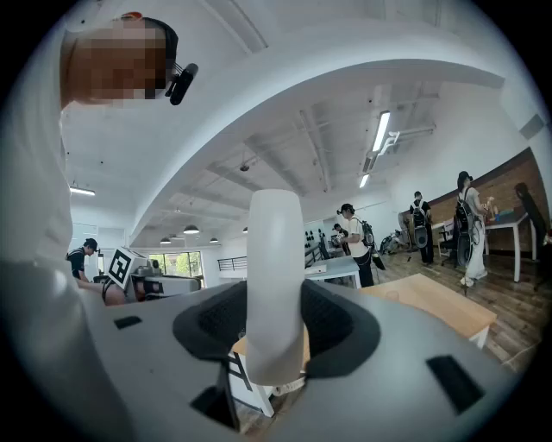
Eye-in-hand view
Would the surface at (x=310, y=131) be farther from the viewpoint than the surface at (x=277, y=163)? Write 1 for yes and 0 for no.
=> 0
how far away is the surface at (x=369, y=220) from the camera in this shot
In m, please.
=> 5.04m.
At what distance from the camera does the surface at (x=291, y=141) appear, in m?
=> 2.89m.
Need the farther of the surface at (x=247, y=186) and the surface at (x=346, y=188) from the camera.
=> The surface at (x=346, y=188).
